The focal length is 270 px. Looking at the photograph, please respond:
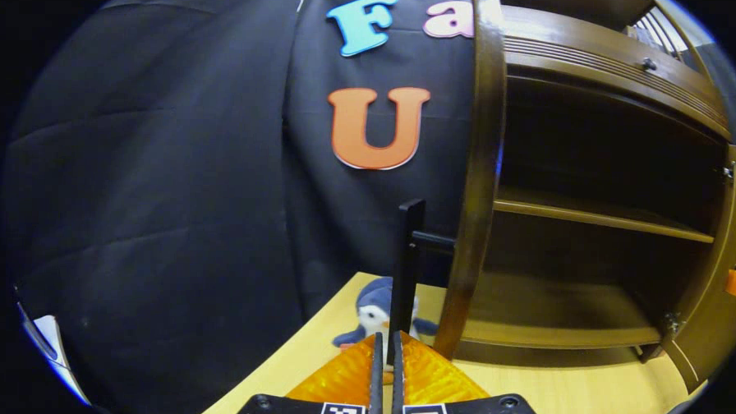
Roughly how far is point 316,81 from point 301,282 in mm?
734

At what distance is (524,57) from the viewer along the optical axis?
232 mm

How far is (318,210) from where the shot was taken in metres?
0.787

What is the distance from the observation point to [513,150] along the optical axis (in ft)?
1.690

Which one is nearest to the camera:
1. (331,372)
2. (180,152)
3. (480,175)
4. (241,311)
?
(331,372)

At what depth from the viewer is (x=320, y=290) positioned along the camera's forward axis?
0.866 m

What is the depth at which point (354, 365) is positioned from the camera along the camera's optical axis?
3.70 inches

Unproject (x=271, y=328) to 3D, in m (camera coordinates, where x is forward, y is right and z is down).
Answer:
(0.705, -0.315, 0.424)

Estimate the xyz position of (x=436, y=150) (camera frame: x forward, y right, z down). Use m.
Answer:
(0.687, 0.184, -0.177)

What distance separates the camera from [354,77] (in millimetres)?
687

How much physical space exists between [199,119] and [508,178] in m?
0.747

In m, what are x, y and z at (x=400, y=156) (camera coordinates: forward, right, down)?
(0.700, 0.086, -0.157)

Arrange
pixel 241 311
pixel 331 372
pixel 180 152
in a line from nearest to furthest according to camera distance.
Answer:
pixel 331 372
pixel 180 152
pixel 241 311

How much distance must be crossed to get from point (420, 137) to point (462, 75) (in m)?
0.251

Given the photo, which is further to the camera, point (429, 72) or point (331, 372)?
point (429, 72)

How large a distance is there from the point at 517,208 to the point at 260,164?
62.2 cm

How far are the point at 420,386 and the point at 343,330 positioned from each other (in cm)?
46.9

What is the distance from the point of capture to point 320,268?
0.838 metres

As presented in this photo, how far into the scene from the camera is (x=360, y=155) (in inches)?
28.07

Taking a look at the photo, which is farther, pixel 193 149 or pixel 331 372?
pixel 193 149

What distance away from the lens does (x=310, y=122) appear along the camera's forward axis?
71.0 centimetres

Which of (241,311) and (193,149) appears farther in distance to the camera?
(241,311)

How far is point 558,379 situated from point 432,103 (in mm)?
804
